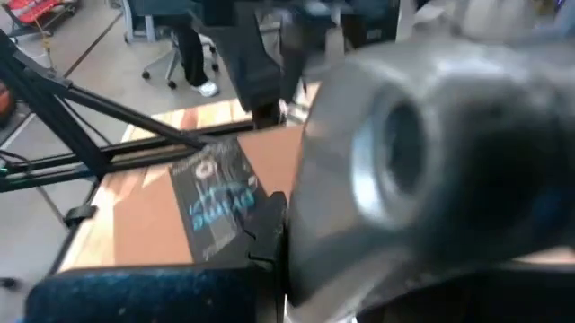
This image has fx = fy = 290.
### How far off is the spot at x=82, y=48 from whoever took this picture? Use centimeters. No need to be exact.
~330 centimeters.

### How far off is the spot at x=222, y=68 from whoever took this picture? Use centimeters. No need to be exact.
~250 centimeters.

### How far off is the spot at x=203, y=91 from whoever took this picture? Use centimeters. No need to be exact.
~224 centimeters.

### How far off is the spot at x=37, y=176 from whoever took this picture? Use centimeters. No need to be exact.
~60 centimeters.

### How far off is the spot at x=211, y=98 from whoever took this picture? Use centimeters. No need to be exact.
~217 centimeters.

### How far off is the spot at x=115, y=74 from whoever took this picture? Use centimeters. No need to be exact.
~275 centimeters.

